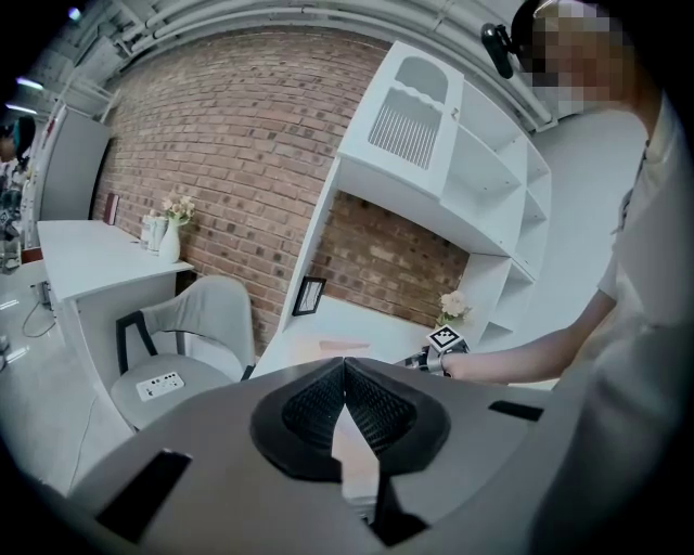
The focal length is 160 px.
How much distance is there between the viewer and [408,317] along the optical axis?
0.813m

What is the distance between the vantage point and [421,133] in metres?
0.355

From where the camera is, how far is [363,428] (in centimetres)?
8.1

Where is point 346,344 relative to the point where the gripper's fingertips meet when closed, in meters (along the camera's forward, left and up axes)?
(0.322, 0.003, -0.131)

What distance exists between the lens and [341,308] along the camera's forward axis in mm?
689

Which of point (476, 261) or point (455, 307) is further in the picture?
point (476, 261)

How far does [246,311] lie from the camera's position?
0.562 meters

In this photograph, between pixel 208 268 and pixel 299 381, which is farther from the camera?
pixel 208 268

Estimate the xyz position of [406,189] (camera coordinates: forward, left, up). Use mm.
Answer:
(412, -173, 249)

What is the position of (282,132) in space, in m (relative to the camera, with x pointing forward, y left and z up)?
(0.588, 0.289, 0.676)

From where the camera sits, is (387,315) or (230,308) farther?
(387,315)

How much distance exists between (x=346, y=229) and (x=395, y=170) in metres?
0.367

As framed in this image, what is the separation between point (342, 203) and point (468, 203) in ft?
2.049

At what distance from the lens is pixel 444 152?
363 millimetres

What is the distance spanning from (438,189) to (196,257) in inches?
41.38

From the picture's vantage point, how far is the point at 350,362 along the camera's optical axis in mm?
98

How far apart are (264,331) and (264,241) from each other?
0.444 m

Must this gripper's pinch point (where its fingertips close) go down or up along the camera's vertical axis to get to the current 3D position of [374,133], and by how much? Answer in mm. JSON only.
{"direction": "up", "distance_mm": 433}

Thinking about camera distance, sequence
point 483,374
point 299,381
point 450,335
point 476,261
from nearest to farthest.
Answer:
point 299,381, point 483,374, point 450,335, point 476,261

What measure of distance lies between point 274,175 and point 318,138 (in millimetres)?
262

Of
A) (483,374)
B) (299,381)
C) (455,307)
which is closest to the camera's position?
(299,381)

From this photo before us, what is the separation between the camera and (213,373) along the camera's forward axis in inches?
19.45

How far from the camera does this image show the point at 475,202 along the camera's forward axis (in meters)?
0.652

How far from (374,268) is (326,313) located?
299mm

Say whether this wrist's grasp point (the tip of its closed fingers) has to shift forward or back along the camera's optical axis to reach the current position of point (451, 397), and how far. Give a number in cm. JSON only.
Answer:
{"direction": "back", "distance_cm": 5.6}

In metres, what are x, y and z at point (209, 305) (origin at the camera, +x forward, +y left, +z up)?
(0.559, 0.555, -0.115)

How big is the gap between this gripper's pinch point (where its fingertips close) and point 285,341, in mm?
365
